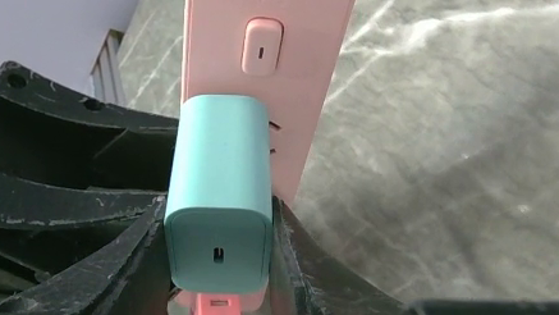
**Between the teal charger plug and the small button, which is tinier in actual size?**
the small button

**in the photo, does the teal charger plug have to go down or up to get to the small button?**
up

